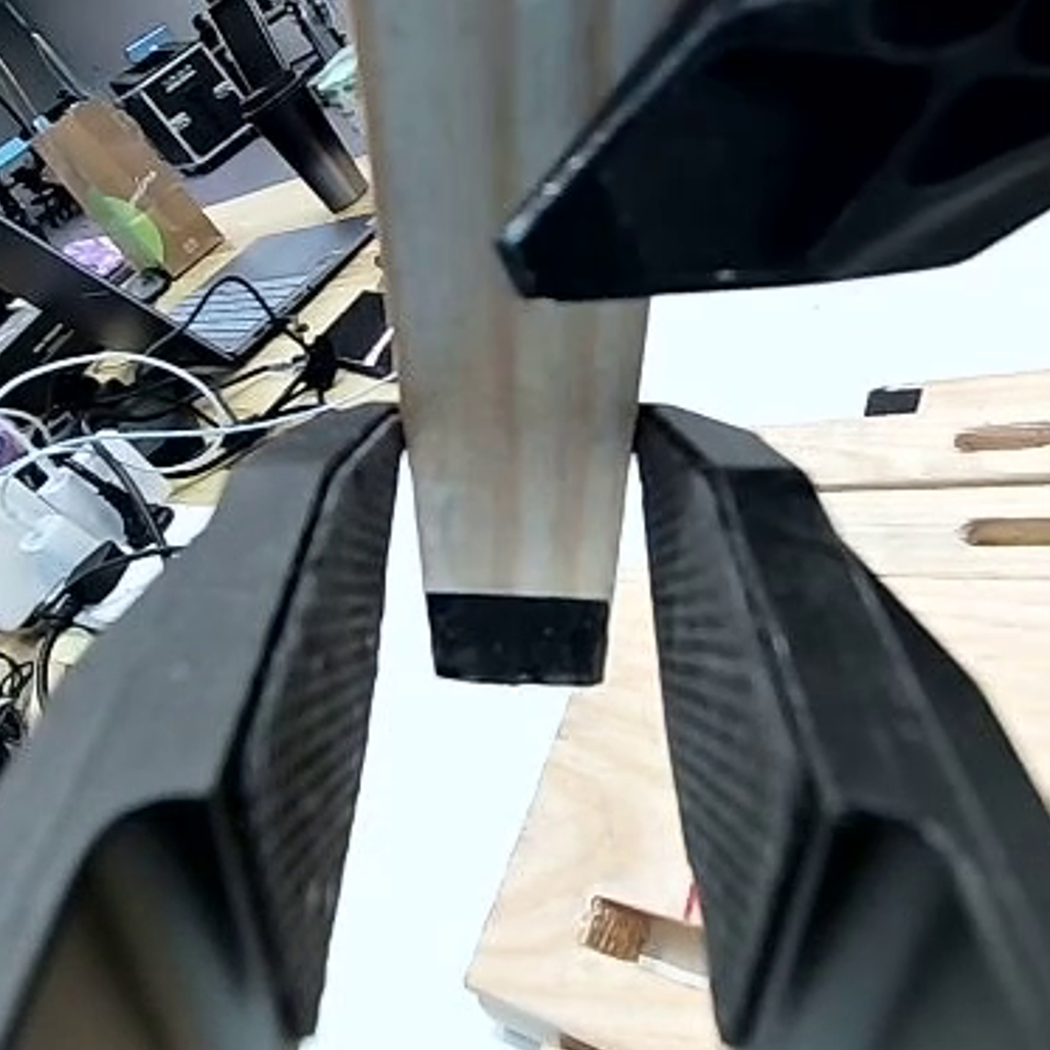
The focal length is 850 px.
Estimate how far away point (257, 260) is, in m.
1.109
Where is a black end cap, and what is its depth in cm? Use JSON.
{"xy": [491, 640], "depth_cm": 11.7}
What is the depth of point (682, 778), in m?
0.082
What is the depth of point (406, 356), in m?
0.089
